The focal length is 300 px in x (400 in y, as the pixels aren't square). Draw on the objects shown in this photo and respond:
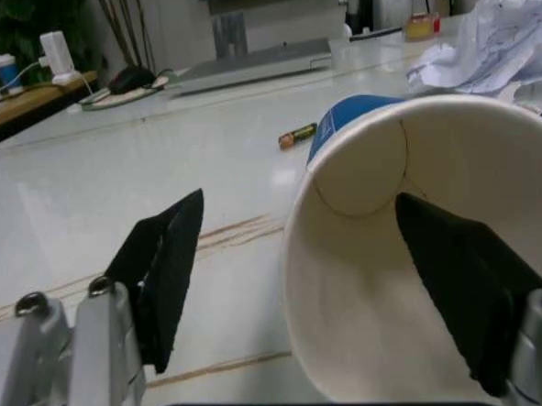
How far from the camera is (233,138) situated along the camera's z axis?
344 mm

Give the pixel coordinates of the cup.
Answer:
(355,267)

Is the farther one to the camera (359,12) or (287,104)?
(359,12)

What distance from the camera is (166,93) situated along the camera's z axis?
595 mm

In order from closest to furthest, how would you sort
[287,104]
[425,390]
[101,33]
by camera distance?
[425,390] < [287,104] < [101,33]

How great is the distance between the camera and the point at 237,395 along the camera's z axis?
126 millimetres

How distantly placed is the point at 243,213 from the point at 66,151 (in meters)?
0.347

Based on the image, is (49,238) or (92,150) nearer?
(49,238)

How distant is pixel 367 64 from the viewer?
476 millimetres

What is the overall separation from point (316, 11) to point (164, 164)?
2104 mm

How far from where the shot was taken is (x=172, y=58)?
239.4 cm

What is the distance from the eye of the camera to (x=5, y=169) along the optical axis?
420 millimetres

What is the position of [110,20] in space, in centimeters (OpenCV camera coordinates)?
(-111.4, -94.9, 203.7)

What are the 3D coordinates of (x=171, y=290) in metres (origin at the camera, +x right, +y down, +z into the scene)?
(-0.033, 0.022, 0.097)

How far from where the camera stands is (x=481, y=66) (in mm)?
293

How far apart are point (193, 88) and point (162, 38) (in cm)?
212.7

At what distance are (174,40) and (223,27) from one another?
2.492ft

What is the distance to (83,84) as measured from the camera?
1.385 m
